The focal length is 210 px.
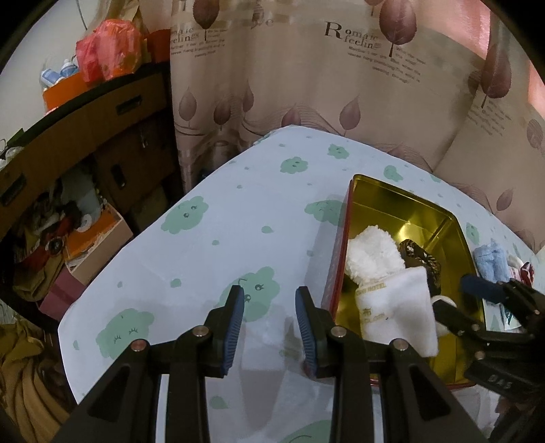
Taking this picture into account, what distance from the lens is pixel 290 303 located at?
0.582 feet

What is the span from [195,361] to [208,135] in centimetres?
64.9

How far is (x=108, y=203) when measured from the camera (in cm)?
63.1

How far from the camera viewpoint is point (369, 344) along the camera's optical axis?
71 mm

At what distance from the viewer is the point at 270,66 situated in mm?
373

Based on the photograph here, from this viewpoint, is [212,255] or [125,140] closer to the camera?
[212,255]

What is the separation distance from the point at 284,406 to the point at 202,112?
24.89 inches

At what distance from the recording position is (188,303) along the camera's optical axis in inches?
6.74

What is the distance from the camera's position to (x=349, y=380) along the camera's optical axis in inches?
1.95

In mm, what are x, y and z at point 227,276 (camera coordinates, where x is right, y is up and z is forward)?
(-39, -39, 193)

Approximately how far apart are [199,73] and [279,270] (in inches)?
20.24

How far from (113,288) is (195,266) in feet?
0.316

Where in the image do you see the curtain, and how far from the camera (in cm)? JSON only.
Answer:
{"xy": [341, 85], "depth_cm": 37.1}

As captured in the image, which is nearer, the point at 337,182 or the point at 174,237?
the point at 174,237

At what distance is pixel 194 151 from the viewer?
1.883 ft

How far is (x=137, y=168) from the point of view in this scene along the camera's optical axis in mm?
593

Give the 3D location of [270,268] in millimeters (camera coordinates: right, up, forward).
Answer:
(2, -32, 202)

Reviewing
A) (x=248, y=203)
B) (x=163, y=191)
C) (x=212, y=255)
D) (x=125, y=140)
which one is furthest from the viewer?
(x=163, y=191)

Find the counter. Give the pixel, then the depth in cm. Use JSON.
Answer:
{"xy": [238, 211], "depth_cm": 25.0}
